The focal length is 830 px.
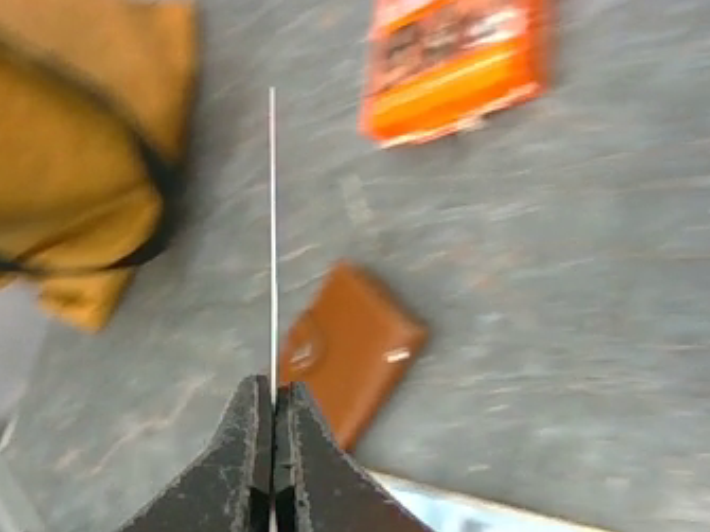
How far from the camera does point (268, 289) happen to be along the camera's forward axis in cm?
52.3

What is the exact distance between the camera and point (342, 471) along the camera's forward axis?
99 millimetres

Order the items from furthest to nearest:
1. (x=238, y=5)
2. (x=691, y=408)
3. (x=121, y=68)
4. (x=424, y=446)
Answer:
(x=238, y=5) → (x=121, y=68) → (x=424, y=446) → (x=691, y=408)

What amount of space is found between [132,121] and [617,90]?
353 mm

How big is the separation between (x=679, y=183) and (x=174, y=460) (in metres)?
0.35

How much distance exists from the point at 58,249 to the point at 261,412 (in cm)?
54.3

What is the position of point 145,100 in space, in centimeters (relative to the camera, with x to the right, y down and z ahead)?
(-16.1, -12.7, 63.1)

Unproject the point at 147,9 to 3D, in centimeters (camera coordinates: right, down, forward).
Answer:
(-17.5, -21.5, 69.2)

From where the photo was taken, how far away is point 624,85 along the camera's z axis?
1.248 ft

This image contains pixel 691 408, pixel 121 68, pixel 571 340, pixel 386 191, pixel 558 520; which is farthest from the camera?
pixel 121 68

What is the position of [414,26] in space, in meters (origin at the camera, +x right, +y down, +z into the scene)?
(0.031, -0.130, 0.462)

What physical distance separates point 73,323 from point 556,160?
0.49m

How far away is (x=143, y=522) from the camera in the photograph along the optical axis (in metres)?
0.08

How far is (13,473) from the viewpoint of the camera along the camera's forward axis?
2.352 ft

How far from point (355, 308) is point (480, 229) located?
0.07 meters

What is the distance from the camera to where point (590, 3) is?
0.41 meters

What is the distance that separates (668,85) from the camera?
36.4 cm

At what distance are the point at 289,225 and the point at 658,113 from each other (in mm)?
241

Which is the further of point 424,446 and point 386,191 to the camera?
point 386,191

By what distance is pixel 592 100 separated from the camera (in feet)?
1.28

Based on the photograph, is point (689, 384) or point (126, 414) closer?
point (689, 384)

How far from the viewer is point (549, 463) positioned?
344 millimetres

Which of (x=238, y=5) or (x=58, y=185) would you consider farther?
(x=238, y=5)
